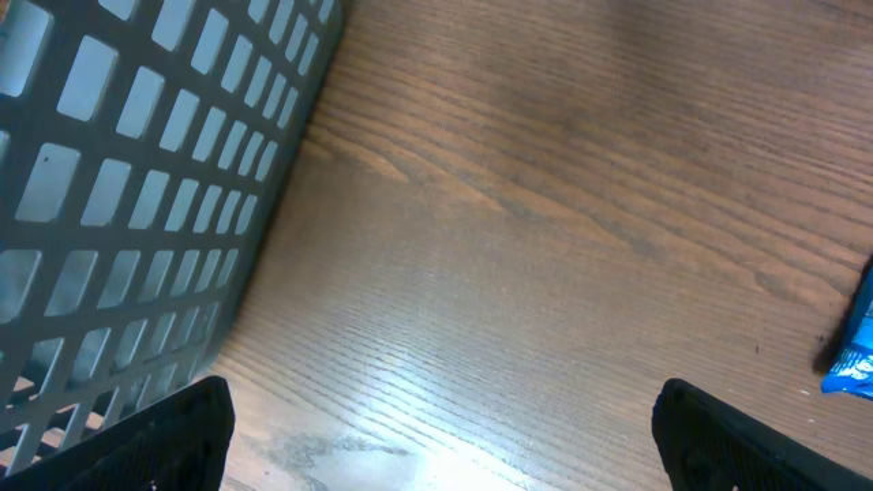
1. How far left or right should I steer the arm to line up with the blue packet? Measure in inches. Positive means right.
+9.9
